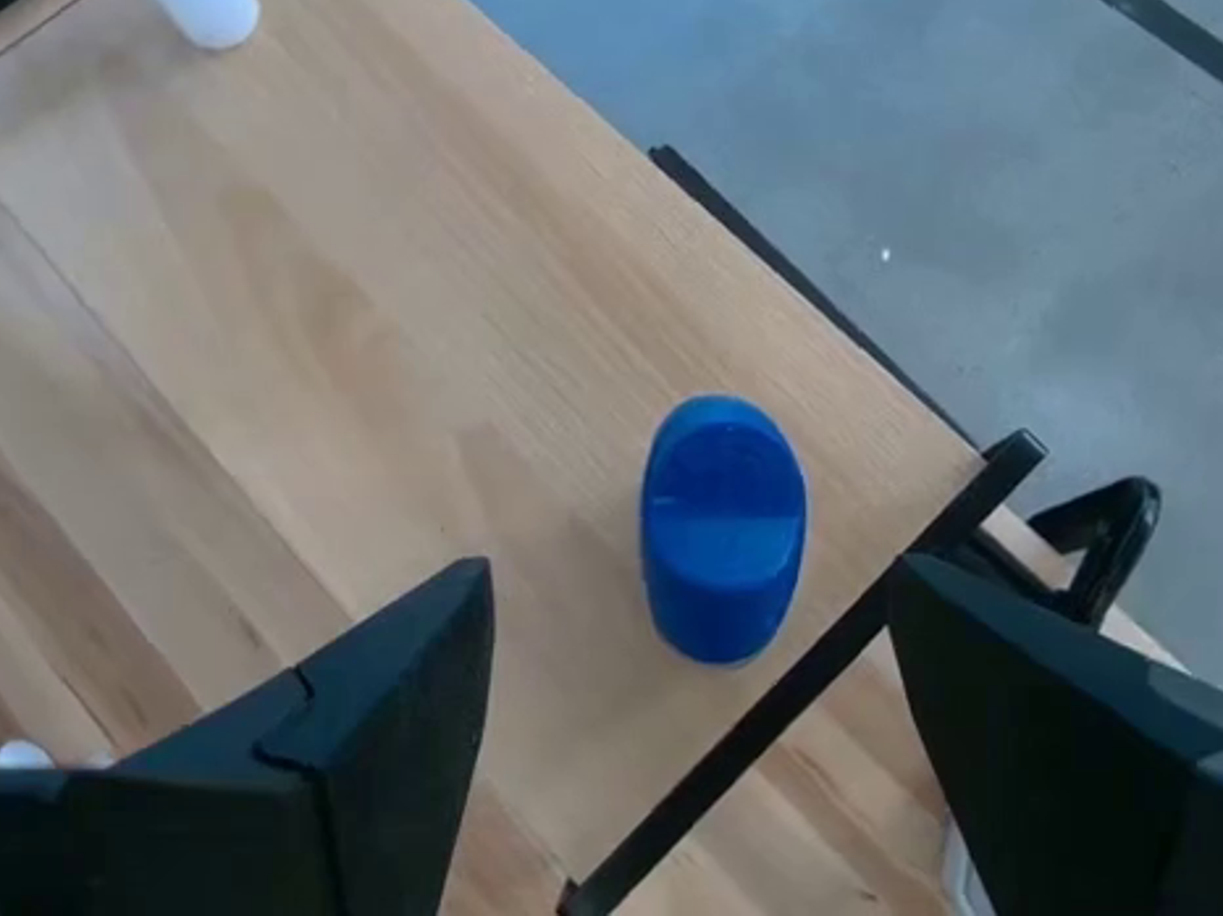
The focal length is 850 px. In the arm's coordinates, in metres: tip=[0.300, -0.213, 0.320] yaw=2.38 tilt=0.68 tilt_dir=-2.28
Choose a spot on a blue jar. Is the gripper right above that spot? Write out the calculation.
Blue jar: pixel (720, 528)
Spot straight below the gripper: (689, 654)
Gap right in the image ≈ 0.008 m
Gap up in the image ≈ 0.027 m
Image right, in the arm's axes = (cos(yaw), sin(yaw)) = (cos(2.38), sin(2.38)) = (-0.724, 0.690)
Image up, in the arm's axes = (-sin(yaw), cos(yaw)) = (-0.690, -0.724)
Move = gap right × image right + gap up × image up = 0.008 × (-0.724, 0.690) + 0.027 × (-0.690, -0.724) = (-0.024, -0.014) m
Target = tip + move = (0.300, -0.213) + (-0.024, -0.014) = (0.276, -0.227) m
Distance to move = √((-0.024)² + (-0.014)²) = 0.028 m
Lined up (within 0.02 m)? 0.028 ≥ 0.02, so no
